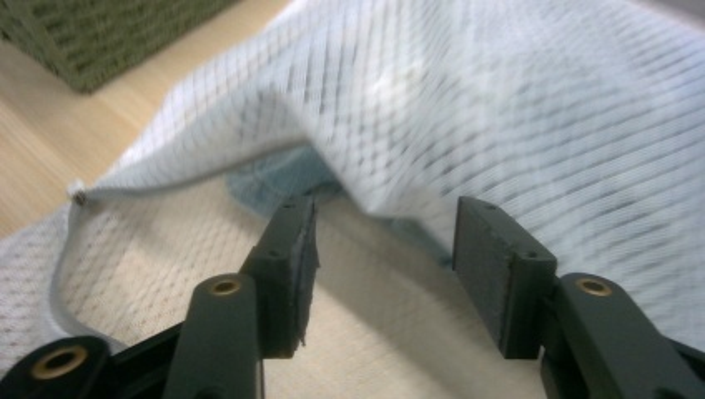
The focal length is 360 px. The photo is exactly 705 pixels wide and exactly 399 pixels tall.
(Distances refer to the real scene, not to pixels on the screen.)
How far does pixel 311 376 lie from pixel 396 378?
0.04 m

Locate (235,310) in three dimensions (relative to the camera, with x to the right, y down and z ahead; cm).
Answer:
(-2.0, 1.9, 6.3)

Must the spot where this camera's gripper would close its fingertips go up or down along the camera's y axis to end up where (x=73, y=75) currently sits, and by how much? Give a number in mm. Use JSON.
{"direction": "up", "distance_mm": 90}

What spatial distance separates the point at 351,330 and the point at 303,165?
94mm

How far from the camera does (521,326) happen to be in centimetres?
7.1

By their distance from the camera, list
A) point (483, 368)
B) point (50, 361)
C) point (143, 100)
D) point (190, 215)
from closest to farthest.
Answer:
point (50, 361) < point (483, 368) < point (190, 215) < point (143, 100)

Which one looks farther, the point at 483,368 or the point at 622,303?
the point at 483,368

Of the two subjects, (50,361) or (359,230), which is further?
(359,230)

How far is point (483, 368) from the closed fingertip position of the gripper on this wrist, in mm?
110

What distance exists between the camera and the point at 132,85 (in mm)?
254

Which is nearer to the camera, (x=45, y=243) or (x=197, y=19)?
(x=45, y=243)

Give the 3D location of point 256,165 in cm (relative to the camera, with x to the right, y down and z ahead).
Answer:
(-5.4, -2.1, 20.9)

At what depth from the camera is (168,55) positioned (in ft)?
0.89

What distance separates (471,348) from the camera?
17.8cm

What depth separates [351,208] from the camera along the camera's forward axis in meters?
0.21

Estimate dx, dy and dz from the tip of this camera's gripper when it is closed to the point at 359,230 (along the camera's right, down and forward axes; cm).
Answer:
(-0.4, 0.8, 9.2)

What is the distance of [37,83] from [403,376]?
11.91 inches

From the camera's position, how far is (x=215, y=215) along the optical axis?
8.00 inches

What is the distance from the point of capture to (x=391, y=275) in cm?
19.3

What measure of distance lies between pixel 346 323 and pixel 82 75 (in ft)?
0.77

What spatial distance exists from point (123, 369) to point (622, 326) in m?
0.08

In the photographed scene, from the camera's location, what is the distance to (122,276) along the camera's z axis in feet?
0.60

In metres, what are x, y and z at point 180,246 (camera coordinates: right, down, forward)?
(-0.092, 0.025, 0.193)

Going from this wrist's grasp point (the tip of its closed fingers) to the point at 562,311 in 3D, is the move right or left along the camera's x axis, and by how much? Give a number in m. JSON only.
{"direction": "right", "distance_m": 0.029}

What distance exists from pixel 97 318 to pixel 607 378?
0.20m

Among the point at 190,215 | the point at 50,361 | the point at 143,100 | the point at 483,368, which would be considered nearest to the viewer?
the point at 50,361

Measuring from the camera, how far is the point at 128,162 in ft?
0.67
